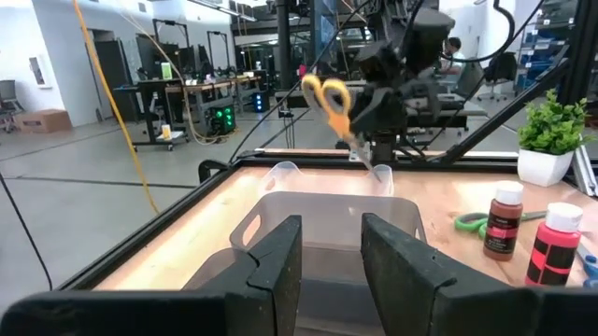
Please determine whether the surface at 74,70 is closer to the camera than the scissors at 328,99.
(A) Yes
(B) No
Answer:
B
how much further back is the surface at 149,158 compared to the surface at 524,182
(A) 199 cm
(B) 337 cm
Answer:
B
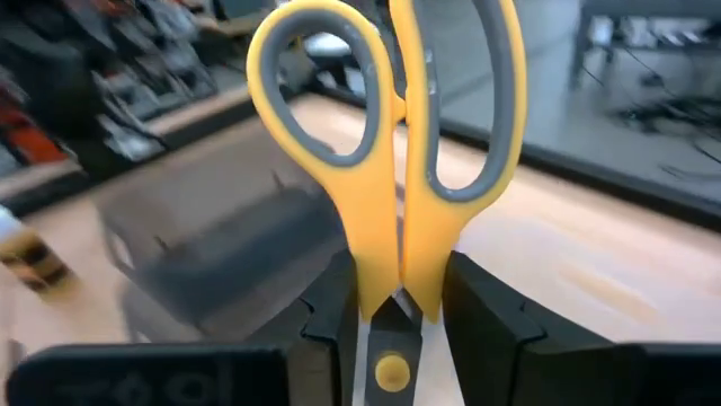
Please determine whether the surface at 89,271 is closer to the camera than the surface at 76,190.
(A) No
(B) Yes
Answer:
B
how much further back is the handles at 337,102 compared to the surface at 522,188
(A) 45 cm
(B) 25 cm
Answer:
B
